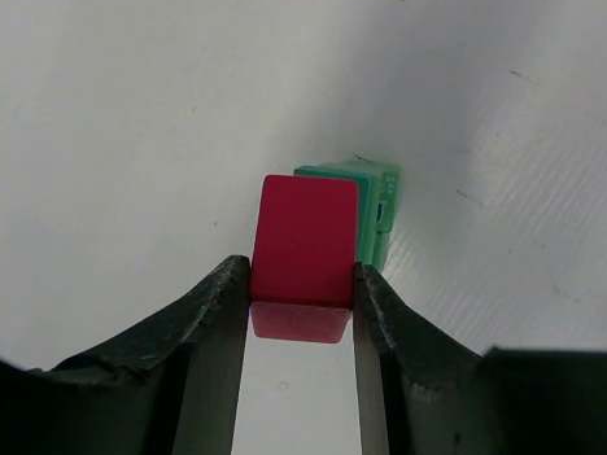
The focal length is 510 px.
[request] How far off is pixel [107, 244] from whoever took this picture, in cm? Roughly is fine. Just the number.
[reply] 31
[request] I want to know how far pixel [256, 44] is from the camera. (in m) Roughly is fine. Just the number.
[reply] 0.27
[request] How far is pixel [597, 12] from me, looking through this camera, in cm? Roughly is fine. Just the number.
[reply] 23
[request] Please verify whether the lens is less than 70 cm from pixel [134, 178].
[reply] Yes.
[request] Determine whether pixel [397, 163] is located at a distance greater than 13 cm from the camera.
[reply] Yes.
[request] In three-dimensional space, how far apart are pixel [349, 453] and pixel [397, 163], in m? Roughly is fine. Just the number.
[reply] 0.17
